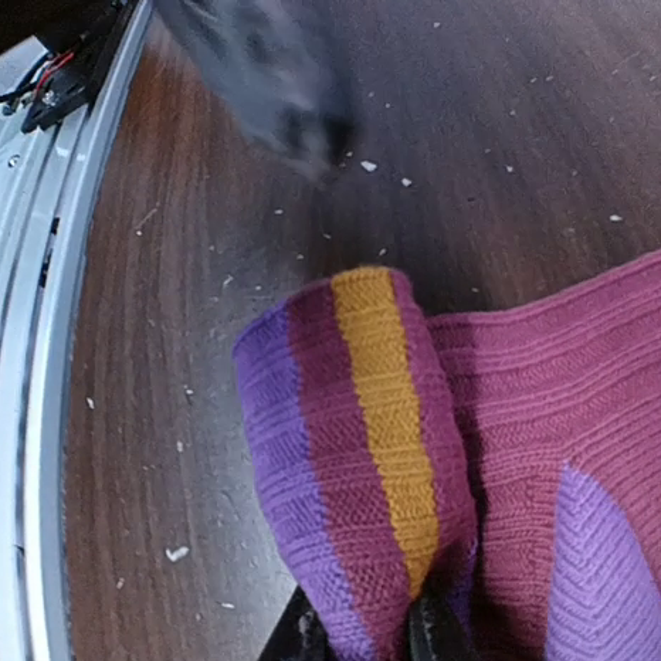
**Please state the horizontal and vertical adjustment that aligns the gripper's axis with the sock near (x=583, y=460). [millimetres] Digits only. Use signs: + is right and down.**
+47, -24

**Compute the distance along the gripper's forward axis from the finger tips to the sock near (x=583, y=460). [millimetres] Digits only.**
14

